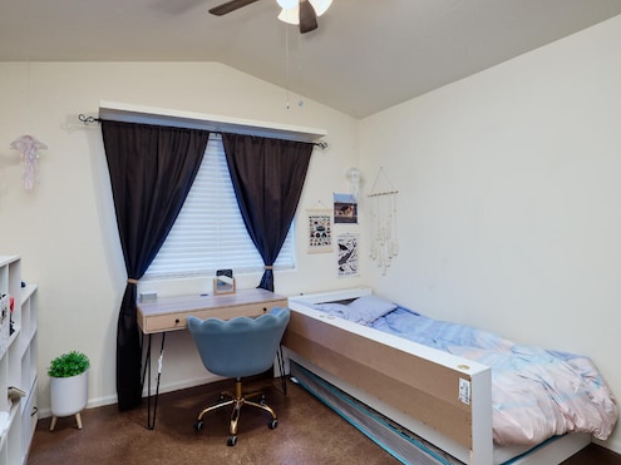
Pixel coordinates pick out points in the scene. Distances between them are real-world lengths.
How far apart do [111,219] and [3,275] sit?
4.05 feet

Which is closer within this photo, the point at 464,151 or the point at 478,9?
the point at 478,9

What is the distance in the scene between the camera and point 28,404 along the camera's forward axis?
7.06 ft

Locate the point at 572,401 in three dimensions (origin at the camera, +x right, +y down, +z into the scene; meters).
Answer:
(1.36, 0.88, 1.99)

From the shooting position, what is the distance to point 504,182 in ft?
8.71

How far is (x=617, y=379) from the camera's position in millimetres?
2161

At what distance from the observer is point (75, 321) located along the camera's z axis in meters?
2.68

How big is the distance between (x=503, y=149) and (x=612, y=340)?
1.34 m

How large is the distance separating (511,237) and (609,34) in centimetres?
130

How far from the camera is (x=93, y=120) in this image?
8.81 feet

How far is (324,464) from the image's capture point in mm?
2090

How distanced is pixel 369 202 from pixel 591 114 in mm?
1950

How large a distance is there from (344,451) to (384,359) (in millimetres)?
642

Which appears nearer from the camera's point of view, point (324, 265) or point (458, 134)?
point (458, 134)

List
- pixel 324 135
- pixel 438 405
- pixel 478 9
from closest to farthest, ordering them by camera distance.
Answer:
pixel 438 405 → pixel 478 9 → pixel 324 135

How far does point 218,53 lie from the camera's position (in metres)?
2.93

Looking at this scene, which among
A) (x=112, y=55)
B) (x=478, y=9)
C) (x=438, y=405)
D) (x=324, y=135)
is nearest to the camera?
(x=438, y=405)

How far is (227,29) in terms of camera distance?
2.53m

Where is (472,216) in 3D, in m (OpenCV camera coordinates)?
(1.24, -0.13, 2.87)

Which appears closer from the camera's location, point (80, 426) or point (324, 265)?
point (80, 426)

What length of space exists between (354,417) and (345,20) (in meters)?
2.60

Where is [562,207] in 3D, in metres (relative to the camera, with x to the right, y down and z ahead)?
(1.57, -0.16, 2.36)

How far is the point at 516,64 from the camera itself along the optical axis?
8.38 feet
